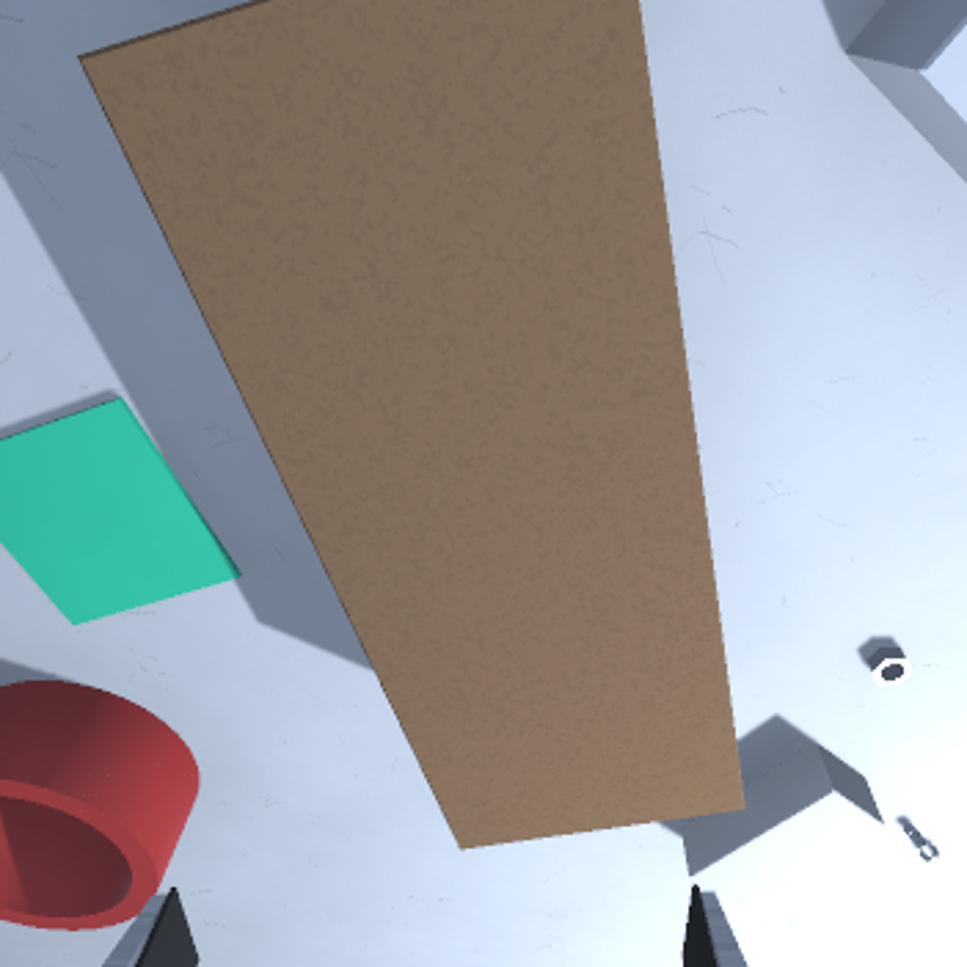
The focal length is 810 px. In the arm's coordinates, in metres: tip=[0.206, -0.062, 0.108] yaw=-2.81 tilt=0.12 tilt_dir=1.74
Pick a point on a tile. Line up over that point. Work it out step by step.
Tile: pixel (92, 513)
Going straight down, the gripper lands at: (478, 557)
Error right in the image ≈ -0.131 m
Error up in the image ≈ -0.027 m, after correcting for the viewing angle (in raw pixels, the point is above the landing spot)
Image right, in the arm's axes = (cos(yaw), sin(yaw)) = (cos(-2.81), sin(-2.81)) = (-0.946, -0.326)
Image up, in the arm's axes = (-sin(yaw), cos(yaw)) = (0.326, -0.946)
Move = error right × image right + error up × image up = -0.131 × (-0.946, -0.326) + (-0.027) × (0.326, -0.946) = (0.115, 0.068) m
Goal = tip + move = (0.206, -0.062) + (0.115, 0.068) = (0.321, 0.006) m
Distance to move = √(0.115² + 0.068²) = 0.134 m
Lined up before the move (within 0.02 m)? 0.134 ≥ 0.02, so no
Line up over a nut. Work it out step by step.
Nut: pixel (893, 670)
Going straight down, the gripper lands at: (478, 557)
Error right in the image ≈ 0.148 m
Error up in the image ≈ -0.092 m
Image right, in the arm's axes = (cos(yaw), sin(yaw)) = (cos(-2.81), sin(-2.81)) = (-0.946, -0.326)
Image up, in the arm's axes = (-sin(yaw), cos(yaw)) = (0.326, -0.946)
Move = error right × image right + error up × image up = 0.148 × (-0.946, -0.326) + (-0.092) × (0.326, -0.946) = (-0.170, 0.039) m
Goal = tip + move = (0.206, -0.062) + (-0.170, 0.039) = (0.036, -0.023) m
Distance to move = √((-0.170)² + 0.039²) = 0.174 m
Lined up before the move (within 0.02 m)? 0.174 ≥ 0.02, so no
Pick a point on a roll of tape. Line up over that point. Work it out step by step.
Roll of tape: pixel (39, 847)
Going straight down, the gripper lands at: (478, 557)
Error right in the image ≈ -0.196 m
Error up in the image ≈ -0.182 m
Image right, in the arm's axes = (cos(yaw), sin(yaw)) = (cos(-2.81), sin(-2.81)) = (-0.946, -0.326)
Image up, in the arm's axes = (-sin(yaw), cos(yaw)) = (0.326, -0.946)
Move = error right × image right + error up × image up = -0.196 × (-0.946, -0.326) + (-0.182) × (0.326, -0.946) = (0.126, 0.236) m
Goal = tip + move = (0.206, -0.062) + (0.126, 0.236) = (0.332, 0.174) m
Distance to move = √(0.126² + 0.236²) = 0.268 m
Lined up before the move (within 0.02 m)? 0.268 ≥ 0.02, so no
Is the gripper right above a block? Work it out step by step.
Block: pixel (781, 825)
Going straight down, the gripper lands at: (478, 557)
Error right in the image ≈ 0.113 m
Error up in the image ≈ -0.154 m
Image right, in the arm's axes = (cos(yaw), sin(yaw)) = (cos(-2.81), sin(-2.81)) = (-0.946, -0.326)
Image up, in the arm's axes = (-sin(yaw), cos(yaw)) = (0.326, -0.946)
Move = error right × image right + error up × image up = 0.113 × (-0.946, -0.326) + (-0.154) × (0.326, -0.946) = (-0.157, 0.109) m
Goal = tip + move = (0.206, -0.062) + (-0.157, 0.109) = (0.049, 0.047) m
Distance to move = √((-0.157)² + 0.109²) = 0.191 m
Lined up (within 0.02 m)? 0.191 ≥ 0.02, so no
